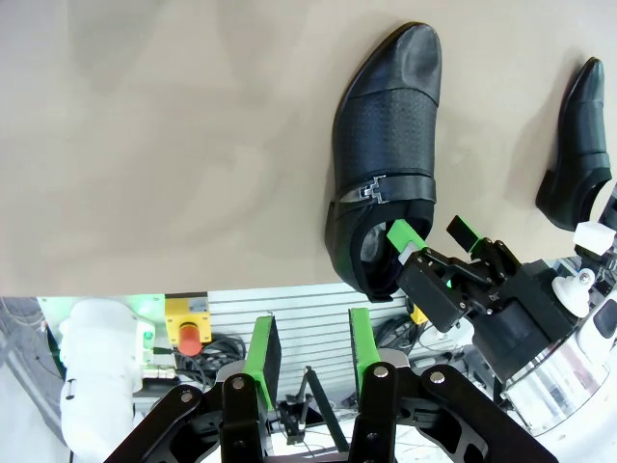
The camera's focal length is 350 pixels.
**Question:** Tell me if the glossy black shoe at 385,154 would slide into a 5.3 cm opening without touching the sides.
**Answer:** nope

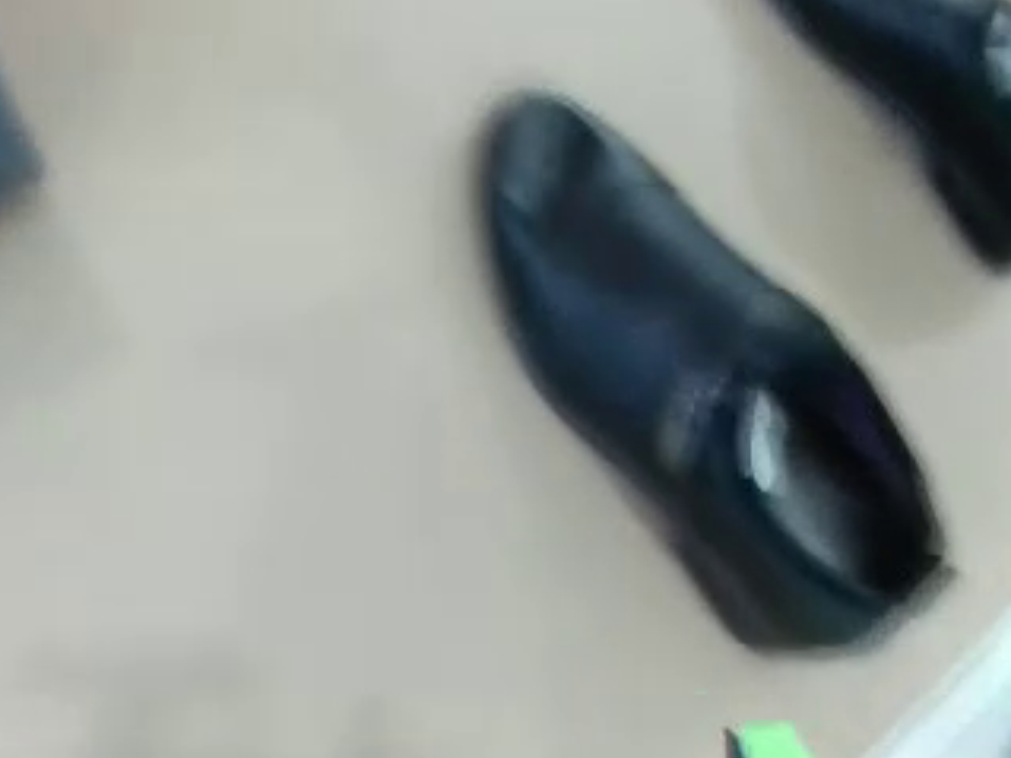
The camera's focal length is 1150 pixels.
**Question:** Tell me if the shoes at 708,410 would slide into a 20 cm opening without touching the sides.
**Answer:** yep

